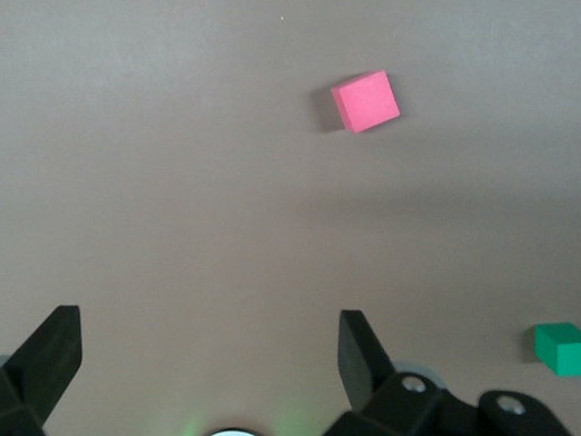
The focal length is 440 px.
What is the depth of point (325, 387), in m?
0.679
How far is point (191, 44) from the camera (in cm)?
59.2
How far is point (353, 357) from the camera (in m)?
0.132
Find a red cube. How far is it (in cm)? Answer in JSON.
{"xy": [367, 102], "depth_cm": 53.5}
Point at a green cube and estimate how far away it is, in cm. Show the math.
Location: (563, 349)
Edge pixels: (564, 323), (564, 376)
Size in the image = 376 − 323 = 53 px
Physical size ≈ 7.2 cm
Depth = focal length × physical size / size in the image = 440 × 7.2 / 53 = 59.8 cm
